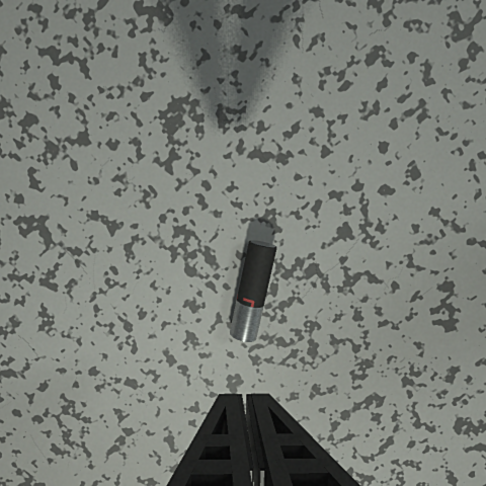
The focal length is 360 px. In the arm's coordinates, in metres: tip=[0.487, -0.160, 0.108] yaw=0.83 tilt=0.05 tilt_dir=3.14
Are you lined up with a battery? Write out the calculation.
Battery: at (252, 291)
Going straight down, the gripper lands at: (230, 293)
Offset right in the picture ≈ 0.010 m
Offset up in the picture ≈ 0.007 m
Picture right, in the arm's axes = (cos(yaw), sin(yaw)) = (cos(0.83), sin(0.83)) = (0.675, 0.738)
Picture up, in the arm's axes = (-sin(yaw), cos(yaw)) = (-0.738, 0.675)
Move = offset right × picture right + offset up × picture up = 0.010 × (0.675, 0.738) + 0.007 × (-0.738, 0.675) = (0.002, 0.012) m
Target = tip + move = (0.487, -0.160) + (0.002, 0.012) = (0.489, -0.148) m
Length of the move = √(0.002² + 0.012²) = 0.012 m
Lined up (within 0.02 m)? 0.012 < 0.02, so yes
